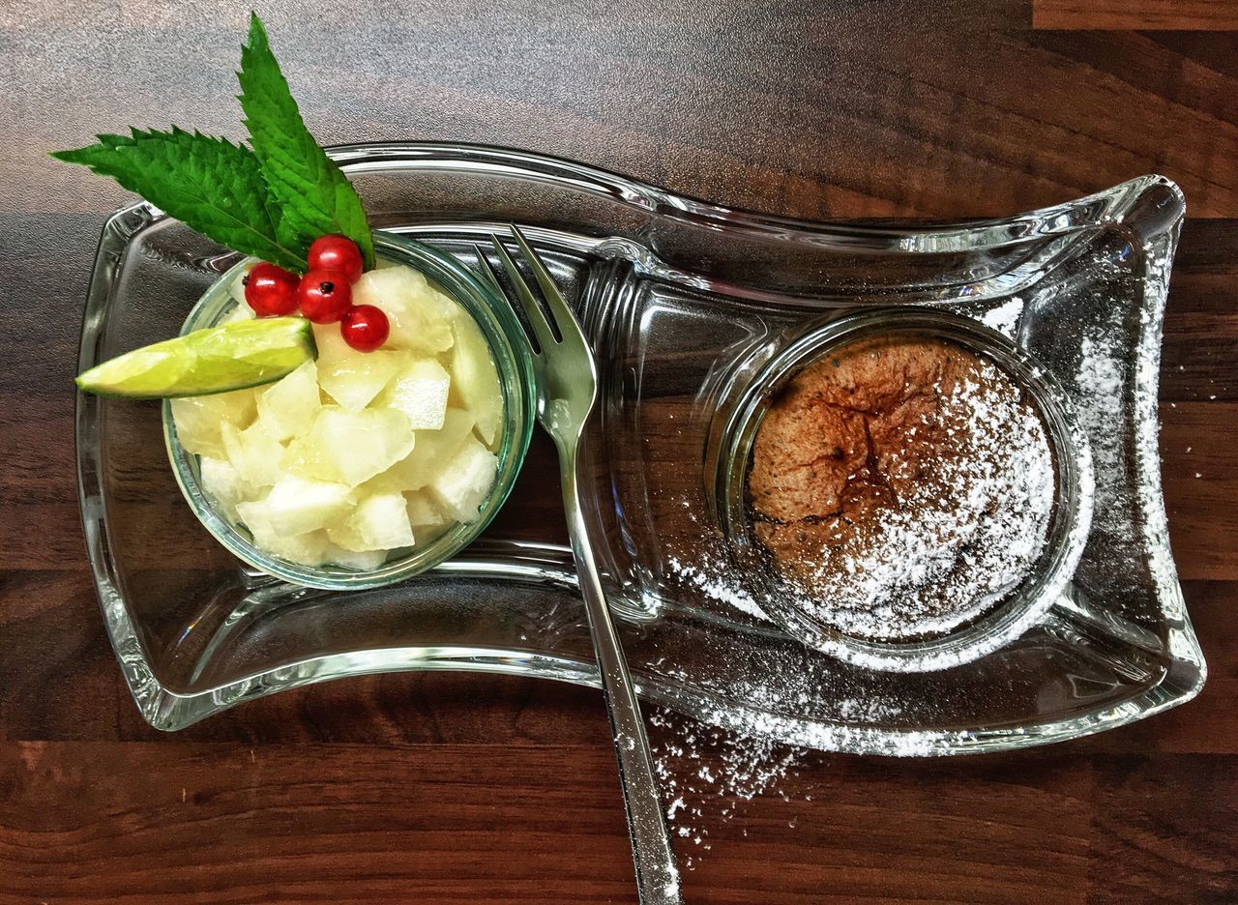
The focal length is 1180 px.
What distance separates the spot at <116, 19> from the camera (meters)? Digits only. 0.288
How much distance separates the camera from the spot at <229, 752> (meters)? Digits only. 0.297
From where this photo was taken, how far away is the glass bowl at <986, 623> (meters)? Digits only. 0.275
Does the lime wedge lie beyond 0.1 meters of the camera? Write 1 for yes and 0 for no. 1
